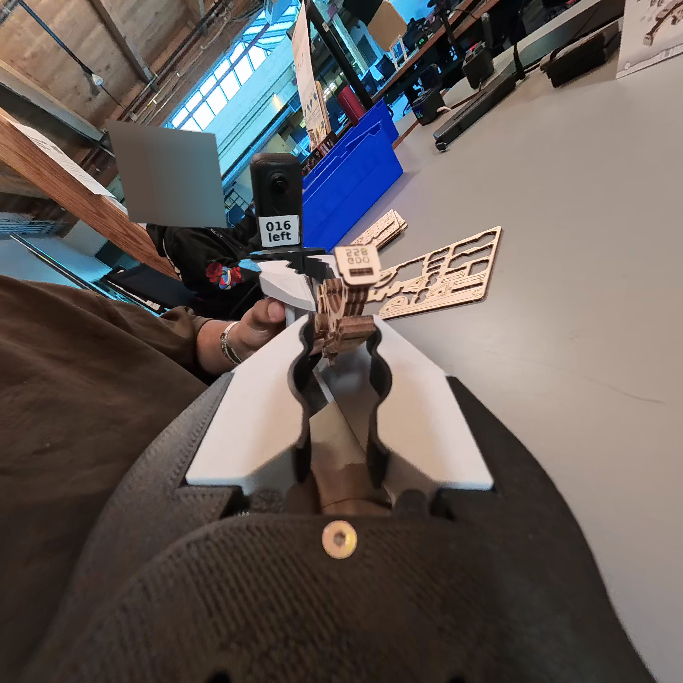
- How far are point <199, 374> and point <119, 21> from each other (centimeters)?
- 557.9 cm.
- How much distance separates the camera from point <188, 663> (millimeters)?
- 38 mm.
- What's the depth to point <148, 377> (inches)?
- 12.6 in.
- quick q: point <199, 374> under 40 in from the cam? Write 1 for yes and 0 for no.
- 1
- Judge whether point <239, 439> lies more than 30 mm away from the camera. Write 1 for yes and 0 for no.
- 1
